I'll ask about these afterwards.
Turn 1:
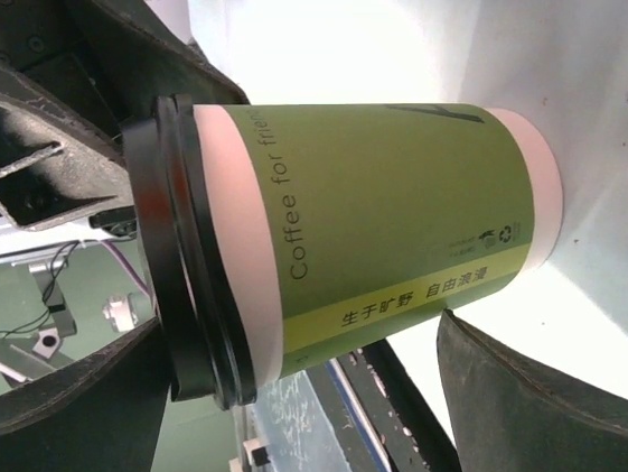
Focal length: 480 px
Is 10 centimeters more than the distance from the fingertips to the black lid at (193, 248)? Yes
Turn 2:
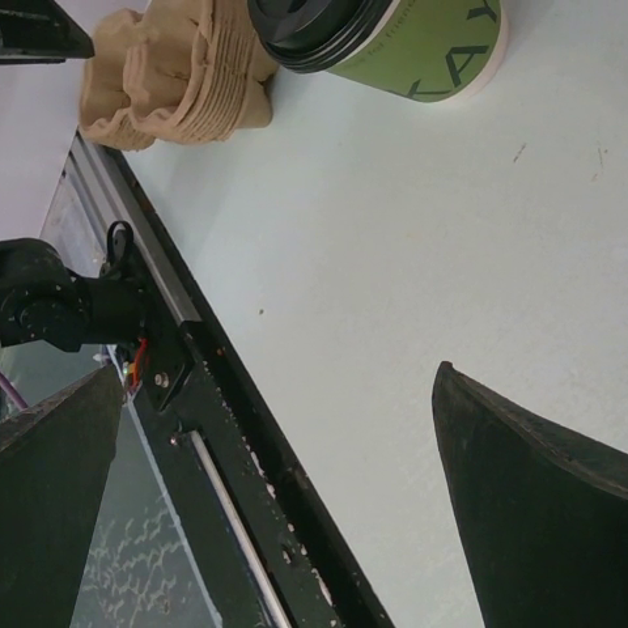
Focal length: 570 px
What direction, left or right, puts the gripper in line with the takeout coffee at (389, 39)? Right
